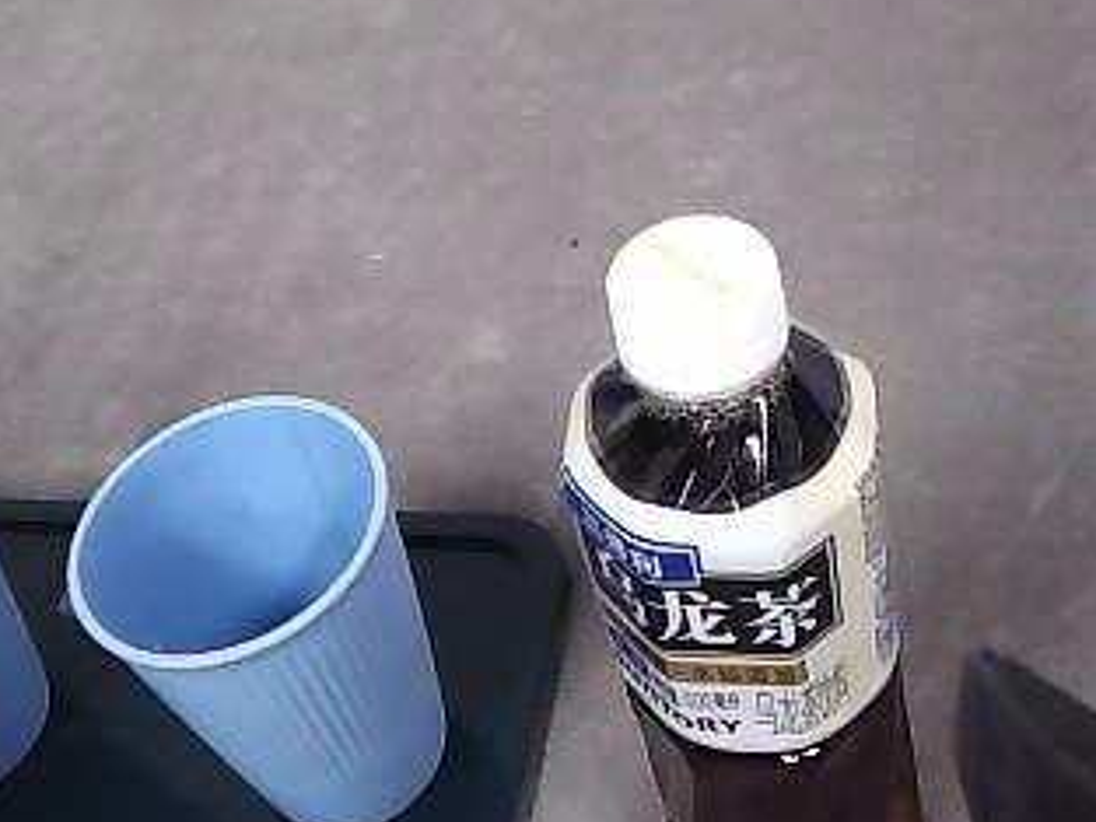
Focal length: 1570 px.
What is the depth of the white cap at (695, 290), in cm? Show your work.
Real span ≈ 3.2 cm
Endpoints: (683, 217), (712, 393)
Span in pixels = √((712 - 683)² + (393 - 217)²) = 178 px
Depth = focal length × real span / span in pixels = 1570 × 3.2 / 178 = 28.2 cm
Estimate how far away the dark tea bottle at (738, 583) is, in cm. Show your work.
Real span ≈ 5.5 cm
Endpoints: (601, 598), (887, 567)
Span in pixels = √((887 - 601)² + (598 - 567)²) = 288 px
Depth = focal length × real span / span in pixels = 1570 × 5.5 / 288 = 30.0 cm
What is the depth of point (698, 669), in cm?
30.9
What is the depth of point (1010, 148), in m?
0.573
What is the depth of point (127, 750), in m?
0.476
